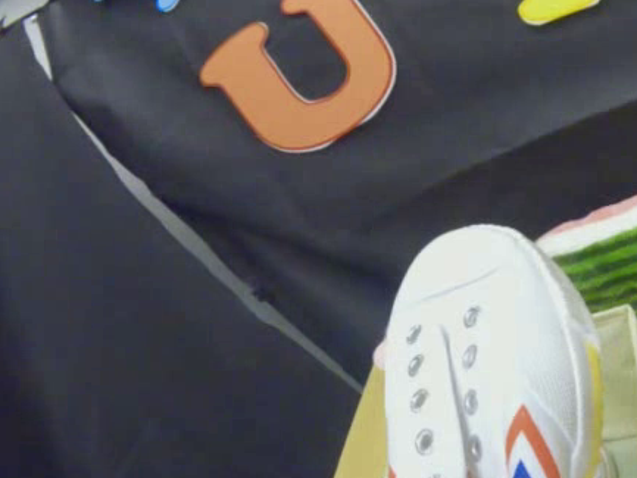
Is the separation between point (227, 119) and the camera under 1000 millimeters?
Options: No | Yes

Yes

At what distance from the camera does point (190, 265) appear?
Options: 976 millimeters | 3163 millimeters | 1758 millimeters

976 millimeters

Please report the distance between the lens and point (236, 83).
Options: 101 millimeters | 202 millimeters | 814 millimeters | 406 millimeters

814 millimeters

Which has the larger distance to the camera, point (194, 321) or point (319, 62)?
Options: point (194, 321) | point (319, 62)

point (194, 321)

